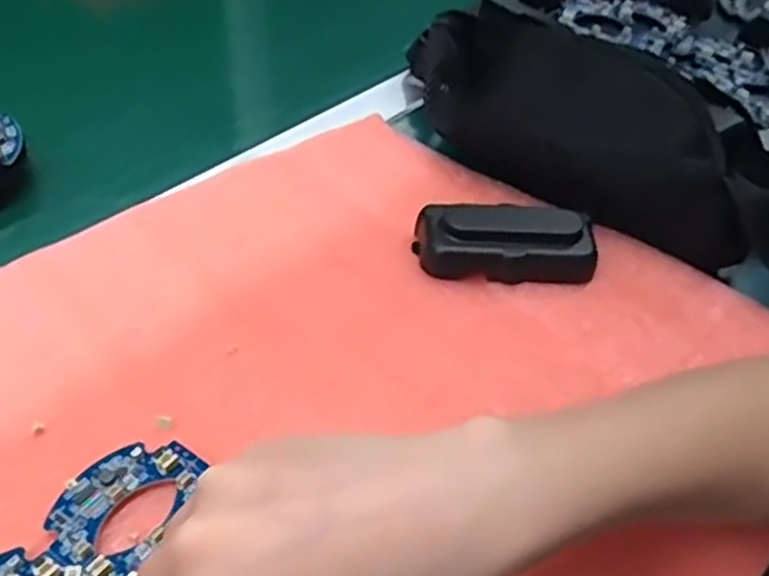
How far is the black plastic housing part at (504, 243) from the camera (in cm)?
43.5
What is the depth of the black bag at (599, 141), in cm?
47.6
